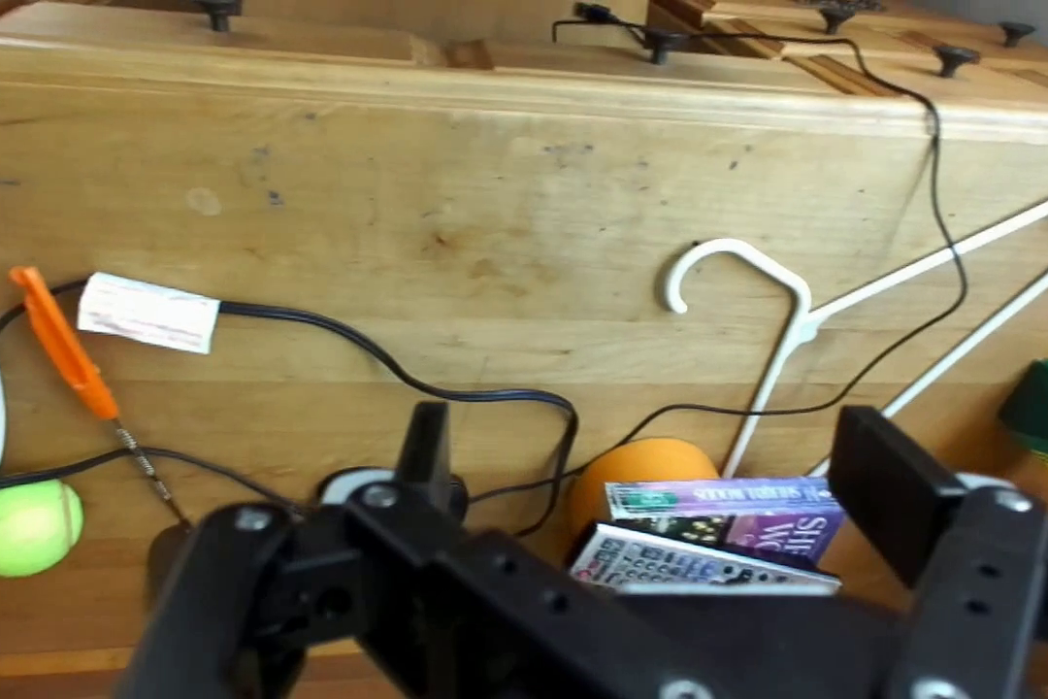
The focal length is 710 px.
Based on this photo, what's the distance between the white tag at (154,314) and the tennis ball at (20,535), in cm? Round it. 17
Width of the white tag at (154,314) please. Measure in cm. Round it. 3
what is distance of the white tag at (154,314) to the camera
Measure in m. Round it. 0.38
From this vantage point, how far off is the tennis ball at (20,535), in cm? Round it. 43
